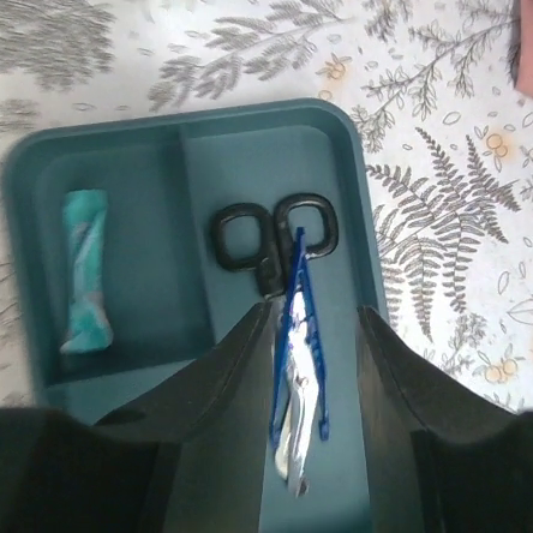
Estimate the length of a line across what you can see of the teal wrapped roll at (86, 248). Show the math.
True span ≈ 7.4 cm
Edges: (86, 190), (86, 353)
Span in pixels = 353 − 190 = 163 px
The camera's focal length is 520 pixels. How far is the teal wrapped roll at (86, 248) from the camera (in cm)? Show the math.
Depth = focal length × true span / span in pixels = 520 × 7.4 / 163 = 23.6 cm
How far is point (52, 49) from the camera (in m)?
0.24
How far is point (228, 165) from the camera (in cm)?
25.3
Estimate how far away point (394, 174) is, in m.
0.27
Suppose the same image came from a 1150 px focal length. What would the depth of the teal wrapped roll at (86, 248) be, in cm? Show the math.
Depth = focal length × true span / span in pixels = 1150 × 7.4 / 163 = 52.2 cm
